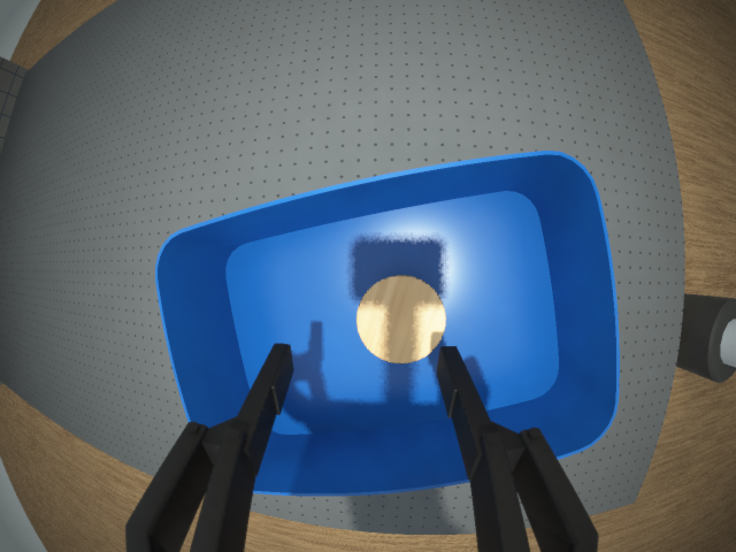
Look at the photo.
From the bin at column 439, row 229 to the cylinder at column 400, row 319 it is 7.7 cm.
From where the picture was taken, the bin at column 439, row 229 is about 22.9 cm away.
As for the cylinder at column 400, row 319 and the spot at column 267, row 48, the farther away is the spot at column 267, row 48.
